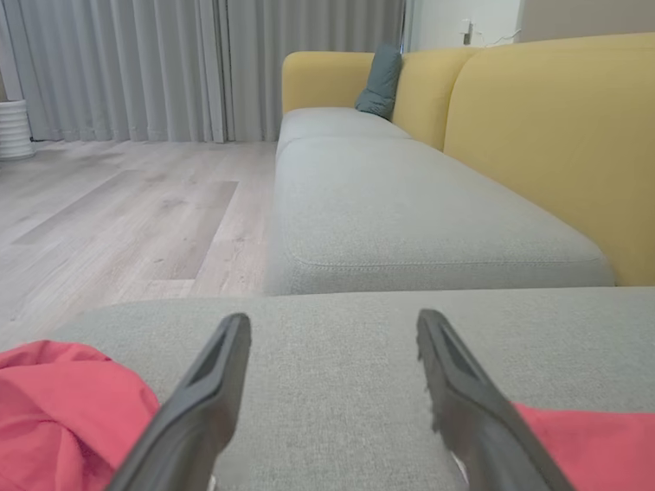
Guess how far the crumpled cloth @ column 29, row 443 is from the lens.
Looks like 0.23 m.
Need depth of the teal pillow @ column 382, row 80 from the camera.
It's about 2.37 m away.
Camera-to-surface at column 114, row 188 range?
The surface at column 114, row 188 sits about 2.28 m away.
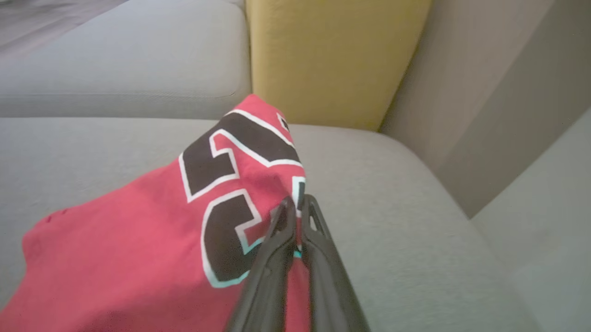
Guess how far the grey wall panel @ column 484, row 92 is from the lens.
Looks like 0.34 m.
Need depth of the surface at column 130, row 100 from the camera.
It's about 0.47 m away.
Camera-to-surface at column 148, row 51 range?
The surface at column 148, row 51 sits about 0.54 m away.
